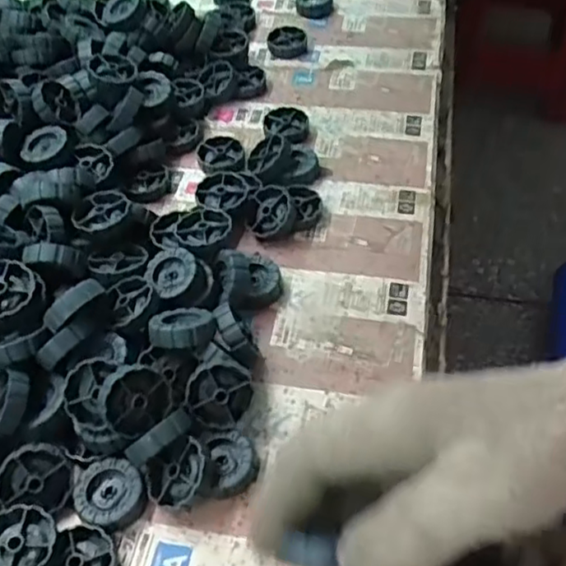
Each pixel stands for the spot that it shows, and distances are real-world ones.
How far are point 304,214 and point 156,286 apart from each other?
0.426 feet

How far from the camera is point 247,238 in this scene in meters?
0.491

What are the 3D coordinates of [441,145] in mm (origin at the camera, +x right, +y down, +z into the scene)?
(137, -119, 565)

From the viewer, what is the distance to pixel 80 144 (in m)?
0.516

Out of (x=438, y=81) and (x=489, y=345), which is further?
(x=489, y=345)

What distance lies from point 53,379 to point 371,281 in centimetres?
22.0

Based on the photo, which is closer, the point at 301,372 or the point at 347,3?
the point at 301,372

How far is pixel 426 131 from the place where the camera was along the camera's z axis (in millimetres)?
559

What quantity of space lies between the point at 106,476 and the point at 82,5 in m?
0.446

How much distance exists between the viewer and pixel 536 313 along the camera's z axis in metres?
1.174

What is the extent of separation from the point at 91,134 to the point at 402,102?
268 mm

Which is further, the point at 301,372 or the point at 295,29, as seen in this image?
the point at 295,29

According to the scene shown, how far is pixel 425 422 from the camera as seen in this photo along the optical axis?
0.898 ft

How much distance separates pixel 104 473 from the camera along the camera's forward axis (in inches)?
14.74

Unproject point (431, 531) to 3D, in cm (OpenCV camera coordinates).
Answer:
(5.5, 9.2, 24.5)

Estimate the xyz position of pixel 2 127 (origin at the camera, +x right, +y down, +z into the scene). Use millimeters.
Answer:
(-208, -116, 485)

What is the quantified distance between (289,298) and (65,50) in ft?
1.031

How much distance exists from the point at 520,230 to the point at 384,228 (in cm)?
102.9

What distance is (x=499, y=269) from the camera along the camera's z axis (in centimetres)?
127.1

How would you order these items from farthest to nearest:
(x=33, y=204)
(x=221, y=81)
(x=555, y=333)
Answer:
(x=555, y=333) → (x=221, y=81) → (x=33, y=204)

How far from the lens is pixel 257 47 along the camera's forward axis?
63.7 cm

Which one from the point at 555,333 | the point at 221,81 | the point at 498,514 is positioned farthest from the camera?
the point at 555,333

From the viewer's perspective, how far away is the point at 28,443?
37.6 centimetres
